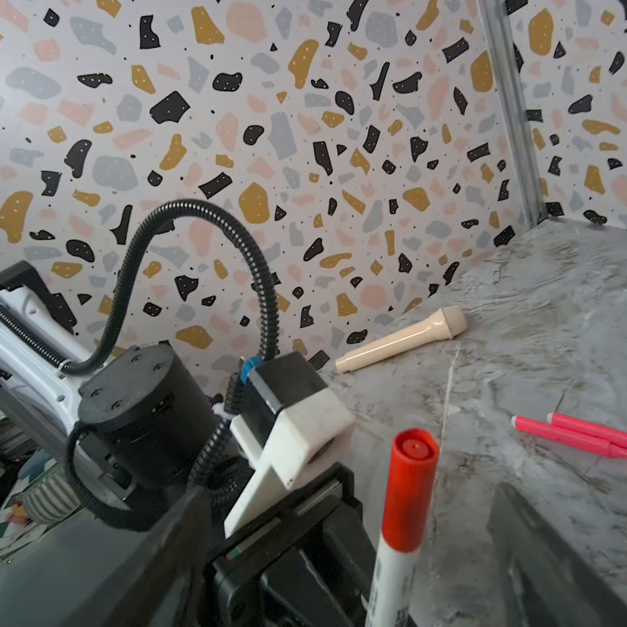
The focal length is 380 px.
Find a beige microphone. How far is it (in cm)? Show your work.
Pixel: (445, 324)
Endpoints: (341, 372), (463, 315)
Span in pixels = √((463 - 341)² + (372 - 315)²) = 135 px
True span ≈ 22.8 cm
Depth = focal length · true span / span in pixels = 380 · 22.8 / 135 = 64.2 cm
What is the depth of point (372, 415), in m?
0.560
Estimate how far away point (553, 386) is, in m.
0.469
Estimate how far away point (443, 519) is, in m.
0.397
